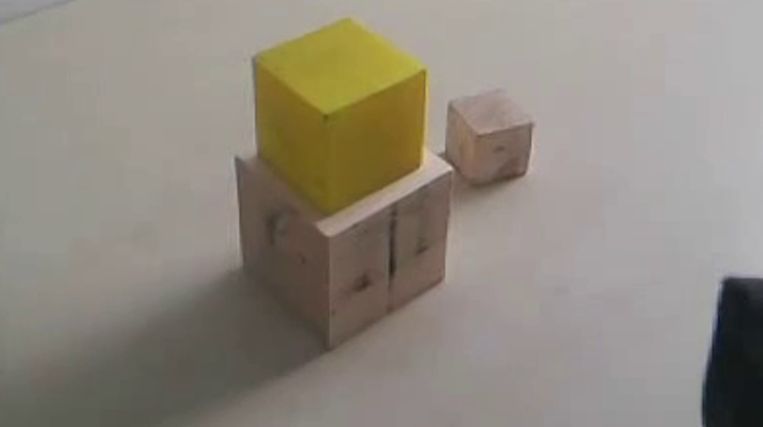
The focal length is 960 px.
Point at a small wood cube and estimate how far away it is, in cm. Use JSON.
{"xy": [344, 269], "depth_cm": 45.8}
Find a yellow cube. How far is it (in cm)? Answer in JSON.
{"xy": [340, 96], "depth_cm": 42.8}
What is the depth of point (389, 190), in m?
0.47
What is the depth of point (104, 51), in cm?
71.2
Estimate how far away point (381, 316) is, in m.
0.50
